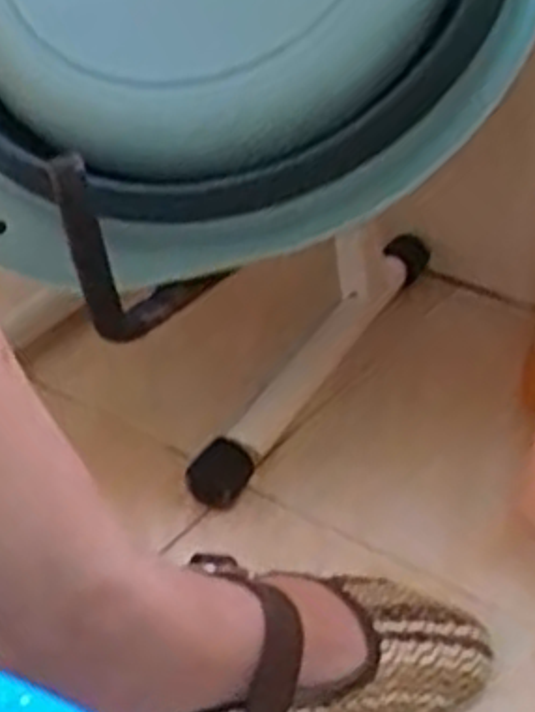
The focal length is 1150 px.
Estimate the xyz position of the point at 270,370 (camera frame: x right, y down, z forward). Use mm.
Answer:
(1, 12, 868)

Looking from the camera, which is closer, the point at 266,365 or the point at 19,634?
the point at 19,634

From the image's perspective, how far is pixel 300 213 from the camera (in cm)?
57.9

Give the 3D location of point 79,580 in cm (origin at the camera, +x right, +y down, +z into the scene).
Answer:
(-7.3, 8.8, 44.2)

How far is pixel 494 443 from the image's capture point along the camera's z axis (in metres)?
0.716

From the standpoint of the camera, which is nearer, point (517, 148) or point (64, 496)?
point (64, 496)

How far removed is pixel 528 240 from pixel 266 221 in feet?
0.831

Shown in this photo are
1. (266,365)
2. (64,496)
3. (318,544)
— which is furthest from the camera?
(266,365)

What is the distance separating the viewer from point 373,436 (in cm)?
72.5

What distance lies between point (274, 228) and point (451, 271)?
0.320 meters

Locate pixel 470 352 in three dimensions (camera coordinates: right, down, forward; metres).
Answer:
(0.138, -0.002, 0.810)

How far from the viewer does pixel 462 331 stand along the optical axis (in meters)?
0.834

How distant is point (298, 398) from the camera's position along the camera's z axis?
0.853m

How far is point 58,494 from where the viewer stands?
0.436 metres

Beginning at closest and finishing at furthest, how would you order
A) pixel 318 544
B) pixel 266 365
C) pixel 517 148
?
pixel 318 544 → pixel 517 148 → pixel 266 365

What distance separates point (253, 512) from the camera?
668 mm

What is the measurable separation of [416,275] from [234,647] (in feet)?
1.465

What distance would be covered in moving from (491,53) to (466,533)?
254 mm

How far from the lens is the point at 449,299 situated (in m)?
0.874

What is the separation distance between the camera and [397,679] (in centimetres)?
52.3

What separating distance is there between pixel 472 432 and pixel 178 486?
18.9cm

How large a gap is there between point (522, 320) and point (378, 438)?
0.157 meters
